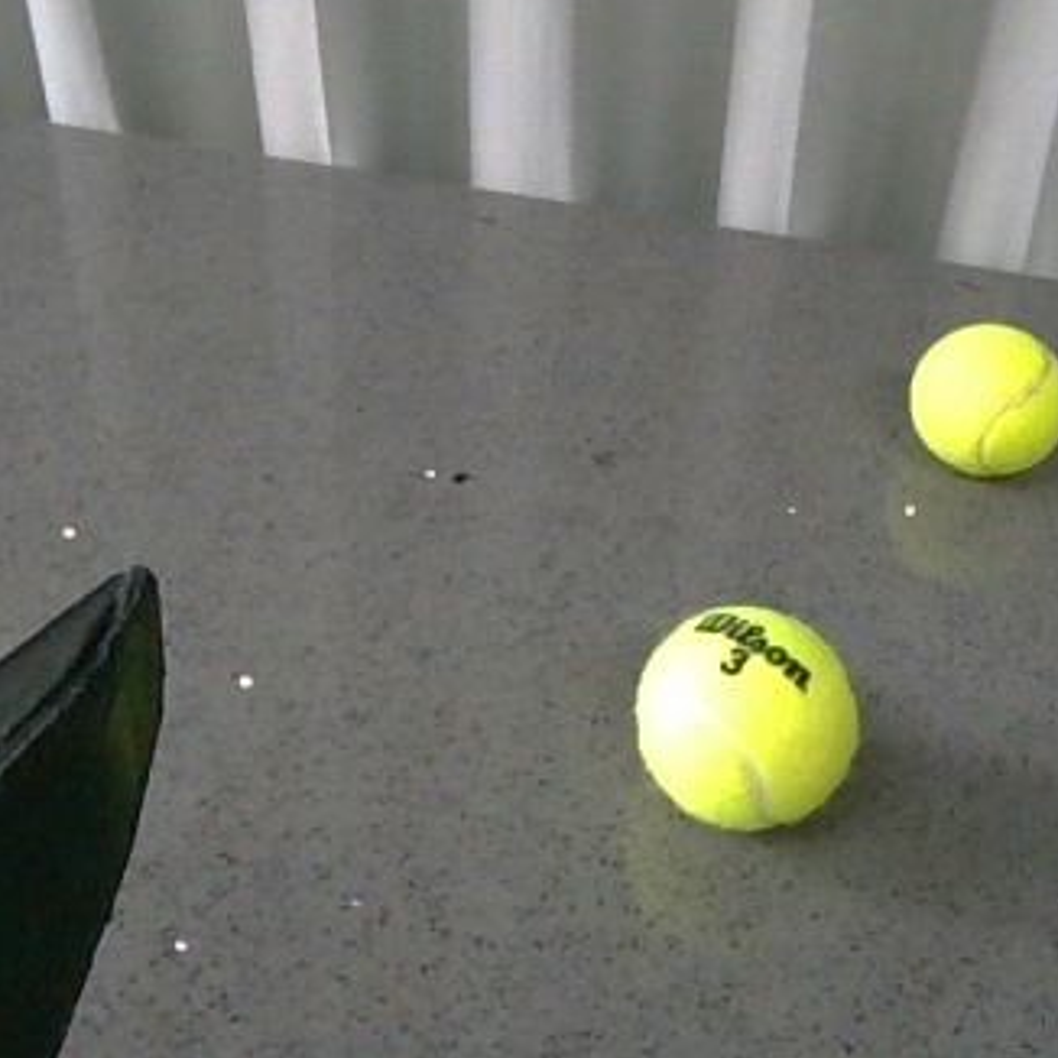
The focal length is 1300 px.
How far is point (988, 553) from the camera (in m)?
0.521
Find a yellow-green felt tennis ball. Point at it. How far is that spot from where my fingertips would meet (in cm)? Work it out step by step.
Where the fingertips would meet: at (677, 625), depth ≈ 10.2 cm
Yellow-green felt tennis ball: at (744, 715), depth ≈ 37.6 cm
Ahead = object depth − fingertip depth = 37.6 − 10.2 = 27.4 cm
Right of the fingertips ≈ 4.4 cm
Down from the fingertips ≈ 8.4 cm
Total distance = √(ahead² + right² + down²) = √(27.4² + 4.4² + 8.4²) = 29.0 cm
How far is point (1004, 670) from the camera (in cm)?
46.6
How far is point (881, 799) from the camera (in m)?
0.413
